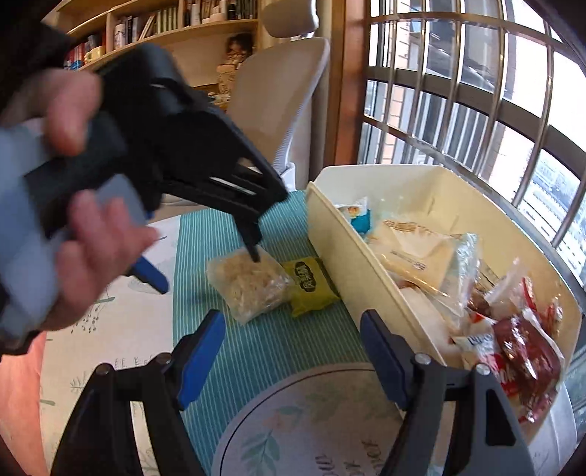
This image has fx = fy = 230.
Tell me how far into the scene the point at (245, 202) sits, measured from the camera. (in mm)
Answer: 148
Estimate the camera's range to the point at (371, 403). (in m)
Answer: 0.141
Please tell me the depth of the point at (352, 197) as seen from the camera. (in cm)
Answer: 27.9
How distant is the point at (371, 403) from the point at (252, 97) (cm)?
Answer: 74.9
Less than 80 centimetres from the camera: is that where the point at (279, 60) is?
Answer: yes
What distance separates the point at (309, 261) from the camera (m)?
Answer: 0.240
